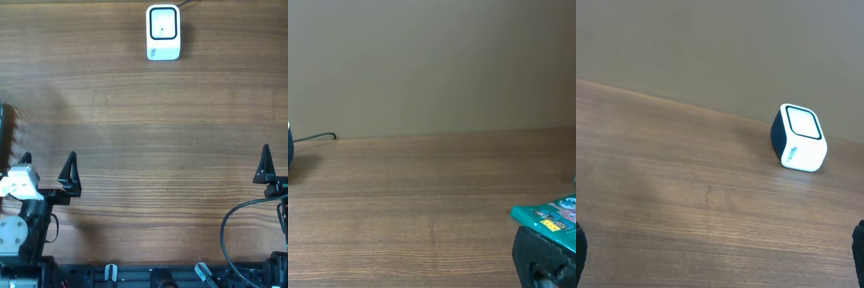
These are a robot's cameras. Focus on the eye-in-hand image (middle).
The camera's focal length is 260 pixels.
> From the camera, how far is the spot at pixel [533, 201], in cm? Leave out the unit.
42.6
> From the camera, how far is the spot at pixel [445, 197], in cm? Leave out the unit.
42.4
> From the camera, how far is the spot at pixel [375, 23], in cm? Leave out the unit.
51.8
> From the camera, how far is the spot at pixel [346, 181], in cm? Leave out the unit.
45.1
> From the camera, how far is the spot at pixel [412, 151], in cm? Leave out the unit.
56.0
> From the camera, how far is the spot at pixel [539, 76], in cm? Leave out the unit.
63.1
